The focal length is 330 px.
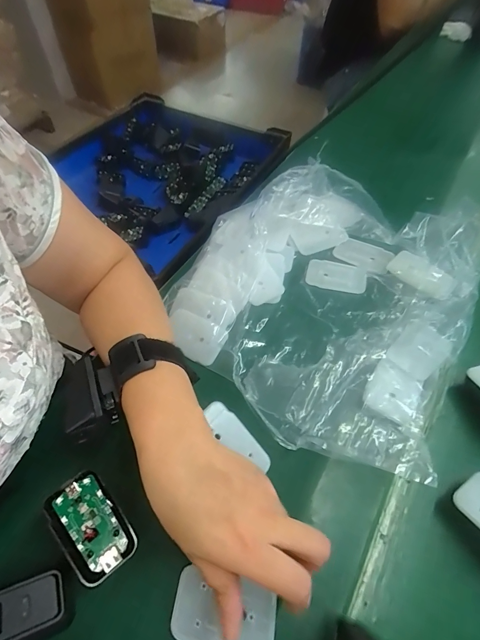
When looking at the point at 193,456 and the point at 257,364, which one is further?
the point at 257,364

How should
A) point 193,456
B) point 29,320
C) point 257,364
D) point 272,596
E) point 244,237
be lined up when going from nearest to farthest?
point 29,320, point 193,456, point 272,596, point 257,364, point 244,237

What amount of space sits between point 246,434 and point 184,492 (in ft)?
0.28

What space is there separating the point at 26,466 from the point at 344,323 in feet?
1.09

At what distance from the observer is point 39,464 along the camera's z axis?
0.27 metres

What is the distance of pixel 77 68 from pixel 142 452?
2.10 m

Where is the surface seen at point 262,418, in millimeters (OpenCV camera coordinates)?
(19, 86, 285)

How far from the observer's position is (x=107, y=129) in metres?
0.81

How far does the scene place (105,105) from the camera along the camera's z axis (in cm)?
175.8

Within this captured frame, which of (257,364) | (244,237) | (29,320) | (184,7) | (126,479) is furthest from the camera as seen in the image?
(184,7)

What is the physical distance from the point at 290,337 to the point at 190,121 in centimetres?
76.6

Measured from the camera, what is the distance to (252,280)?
37.0cm

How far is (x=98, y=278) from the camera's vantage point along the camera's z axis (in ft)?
0.89

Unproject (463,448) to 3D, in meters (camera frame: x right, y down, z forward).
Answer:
(0.208, 0.120, 0.319)

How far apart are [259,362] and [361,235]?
21.6 centimetres

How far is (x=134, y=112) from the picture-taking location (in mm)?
836

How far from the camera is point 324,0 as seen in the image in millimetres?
1495

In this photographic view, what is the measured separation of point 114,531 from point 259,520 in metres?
0.12

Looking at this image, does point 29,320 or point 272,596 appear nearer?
point 29,320

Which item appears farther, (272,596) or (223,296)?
(223,296)

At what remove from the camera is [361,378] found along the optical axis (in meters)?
0.29

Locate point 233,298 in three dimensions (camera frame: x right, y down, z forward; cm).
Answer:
(-0.8, -2.3, 35.6)

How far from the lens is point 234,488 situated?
0.20 metres
